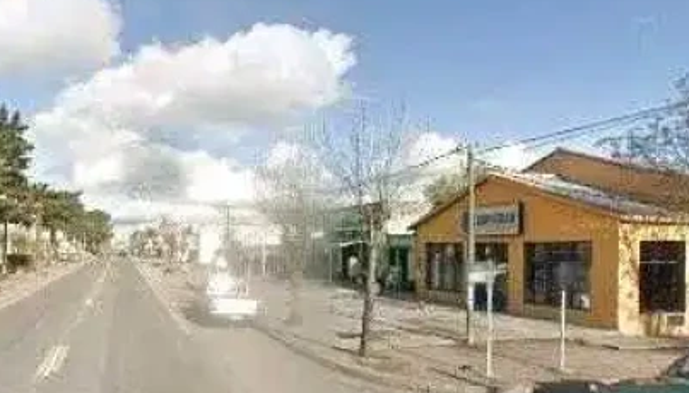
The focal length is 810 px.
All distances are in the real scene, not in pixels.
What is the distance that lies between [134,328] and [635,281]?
1494cm

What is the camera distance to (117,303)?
34.3m

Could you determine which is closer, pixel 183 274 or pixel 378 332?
pixel 378 332

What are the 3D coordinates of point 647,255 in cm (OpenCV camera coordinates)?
(907, 183, 2563)

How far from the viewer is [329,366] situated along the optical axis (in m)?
16.7

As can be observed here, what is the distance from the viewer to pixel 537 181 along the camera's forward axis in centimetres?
3141

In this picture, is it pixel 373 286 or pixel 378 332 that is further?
pixel 378 332

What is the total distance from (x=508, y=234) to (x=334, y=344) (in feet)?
39.2

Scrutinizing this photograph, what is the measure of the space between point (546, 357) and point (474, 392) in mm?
5052

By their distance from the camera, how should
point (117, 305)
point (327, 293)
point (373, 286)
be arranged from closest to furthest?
1. point (373, 286)
2. point (117, 305)
3. point (327, 293)

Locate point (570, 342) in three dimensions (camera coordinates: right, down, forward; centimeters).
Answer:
(586, 385, 2182)

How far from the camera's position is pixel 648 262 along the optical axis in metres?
25.6

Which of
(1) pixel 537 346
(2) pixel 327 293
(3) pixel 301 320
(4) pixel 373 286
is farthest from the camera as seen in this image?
(2) pixel 327 293

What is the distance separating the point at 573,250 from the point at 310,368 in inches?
523

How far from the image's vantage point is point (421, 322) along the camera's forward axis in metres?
26.3

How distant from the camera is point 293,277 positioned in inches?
1134

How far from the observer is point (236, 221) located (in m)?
72.8

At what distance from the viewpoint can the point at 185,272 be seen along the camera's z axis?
7173 cm

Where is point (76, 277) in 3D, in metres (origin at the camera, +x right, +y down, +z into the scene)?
(-21.30, 6.42, 62.31)

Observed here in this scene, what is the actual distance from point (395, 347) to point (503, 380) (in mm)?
4682

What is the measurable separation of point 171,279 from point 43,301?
82.8 feet

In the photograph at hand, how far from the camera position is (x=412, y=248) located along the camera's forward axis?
42121mm

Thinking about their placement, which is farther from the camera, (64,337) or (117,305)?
(117,305)
